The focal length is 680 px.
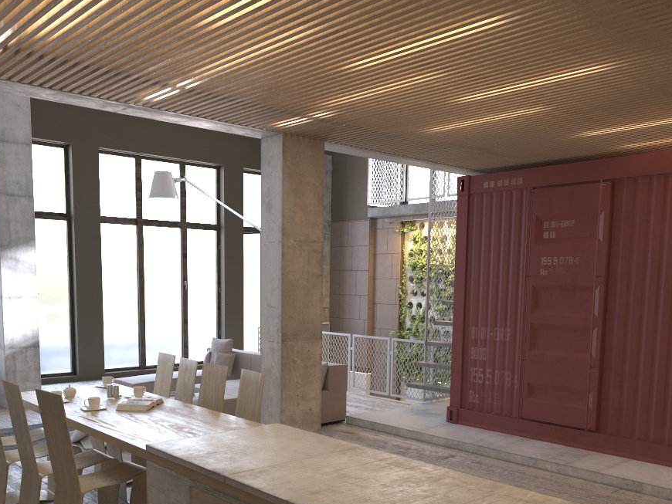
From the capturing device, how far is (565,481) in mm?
6365

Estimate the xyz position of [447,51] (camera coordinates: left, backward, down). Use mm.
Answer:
(-654, -4270, -1162)

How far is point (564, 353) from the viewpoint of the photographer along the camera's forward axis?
7488 millimetres

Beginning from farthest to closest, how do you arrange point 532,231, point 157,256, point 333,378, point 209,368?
point 157,256 > point 333,378 > point 532,231 > point 209,368

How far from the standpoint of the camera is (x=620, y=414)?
7015mm

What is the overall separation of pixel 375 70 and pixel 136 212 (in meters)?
9.61

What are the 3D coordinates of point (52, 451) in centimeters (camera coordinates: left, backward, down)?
(187, -426, 130)

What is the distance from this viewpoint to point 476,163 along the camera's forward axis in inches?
318

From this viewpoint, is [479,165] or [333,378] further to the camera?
[333,378]

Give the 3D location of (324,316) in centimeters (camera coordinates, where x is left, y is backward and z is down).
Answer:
(24, -1464, 140)

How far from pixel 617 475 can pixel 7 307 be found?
817 centimetres

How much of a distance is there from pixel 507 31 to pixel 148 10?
1.92m

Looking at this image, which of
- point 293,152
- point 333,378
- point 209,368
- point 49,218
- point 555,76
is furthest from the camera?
point 49,218

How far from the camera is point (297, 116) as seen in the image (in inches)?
231

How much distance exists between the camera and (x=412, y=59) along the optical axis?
14.5 feet

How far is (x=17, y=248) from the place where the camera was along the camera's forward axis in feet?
31.8

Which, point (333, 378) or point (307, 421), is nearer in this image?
point (307, 421)

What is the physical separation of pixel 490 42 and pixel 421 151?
325 cm

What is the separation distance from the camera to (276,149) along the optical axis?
659cm

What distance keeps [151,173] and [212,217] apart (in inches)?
62.5

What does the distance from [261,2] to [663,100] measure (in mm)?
3301

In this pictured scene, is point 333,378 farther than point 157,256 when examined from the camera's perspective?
No

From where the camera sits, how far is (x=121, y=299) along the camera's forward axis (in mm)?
13035
